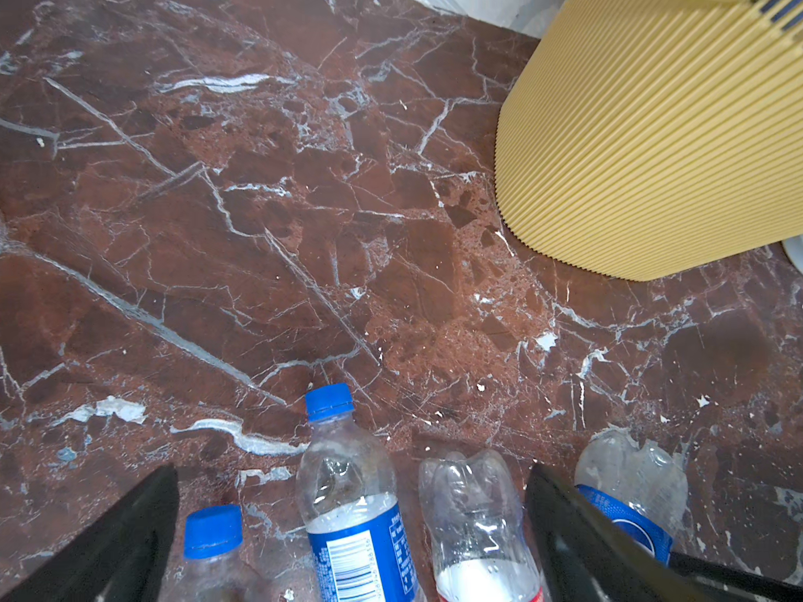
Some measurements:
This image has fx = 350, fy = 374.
> Which gripper-frame move puts the fingers right at the blue-capped bottle at (347, 496)?
0.000 metres left, 0.096 metres down and 0.064 metres forward in the gripper frame.
